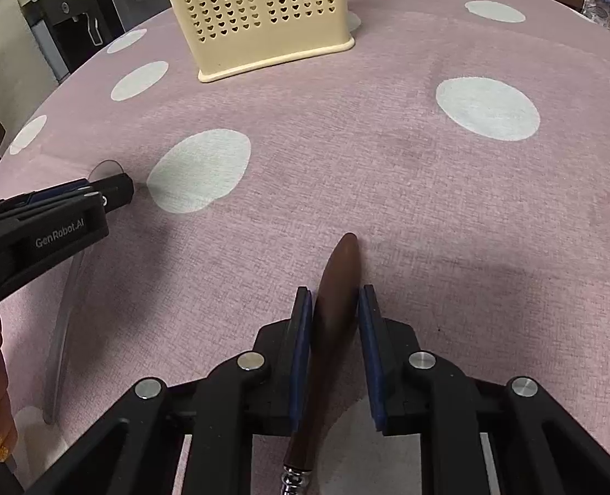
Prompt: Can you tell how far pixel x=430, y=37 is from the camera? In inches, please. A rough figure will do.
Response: roughly 9 in

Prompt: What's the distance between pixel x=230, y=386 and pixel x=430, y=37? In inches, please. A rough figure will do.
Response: roughly 11 in

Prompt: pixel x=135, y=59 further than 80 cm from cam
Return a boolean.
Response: false

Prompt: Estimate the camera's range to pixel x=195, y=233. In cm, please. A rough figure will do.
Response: roughly 16 cm

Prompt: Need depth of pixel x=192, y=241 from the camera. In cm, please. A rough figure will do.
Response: roughly 16 cm

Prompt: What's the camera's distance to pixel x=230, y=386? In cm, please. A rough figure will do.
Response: roughly 7 cm

